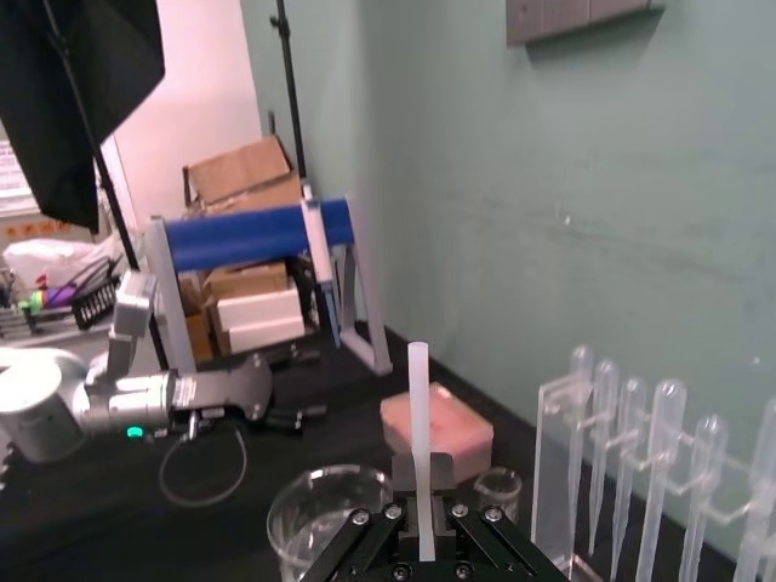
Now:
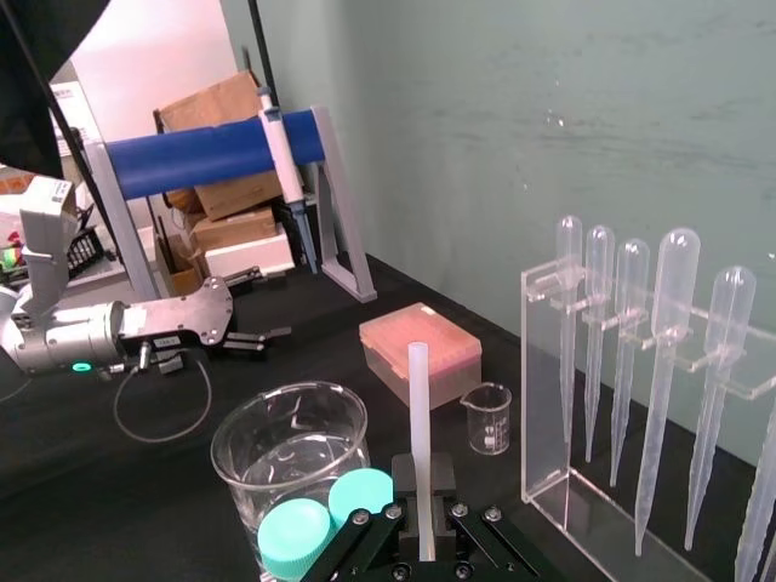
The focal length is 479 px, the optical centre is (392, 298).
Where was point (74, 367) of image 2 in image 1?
[128, 432]
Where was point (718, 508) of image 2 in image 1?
out of view
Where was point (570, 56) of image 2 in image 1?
[578, 165]
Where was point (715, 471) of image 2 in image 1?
[705, 568]
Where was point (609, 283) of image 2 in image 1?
[614, 402]
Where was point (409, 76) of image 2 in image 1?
[428, 161]
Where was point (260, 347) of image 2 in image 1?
[297, 424]
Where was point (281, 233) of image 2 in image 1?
[293, 287]
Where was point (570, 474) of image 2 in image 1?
[573, 562]
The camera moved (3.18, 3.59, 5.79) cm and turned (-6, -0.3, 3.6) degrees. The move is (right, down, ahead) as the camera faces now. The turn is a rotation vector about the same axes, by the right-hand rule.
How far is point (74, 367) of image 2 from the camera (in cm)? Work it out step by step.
Same point in image 1: (128, 432)
Lens distortion: small
With the camera's turn undone = (128, 432) rotated by (6, 0.3, -3.6) degrees = (145, 395)
Disparity in x = 145 - 74 = 71 px
Pixels from centre = 145 - 392 = -247 px
Depth = (focal length · move right - pixels from centre · move ahead) / disparity = (479 · 3.18 - (-247) · 5.79) / 71 = (1523.22 - (-1430.13)) / 71 = 2953.35 / 71 = 41.6 cm
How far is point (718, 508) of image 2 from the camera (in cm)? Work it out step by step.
Same point in image 1: out of view, so can't triangulate
Estimated depth ≈ 33.2 cm
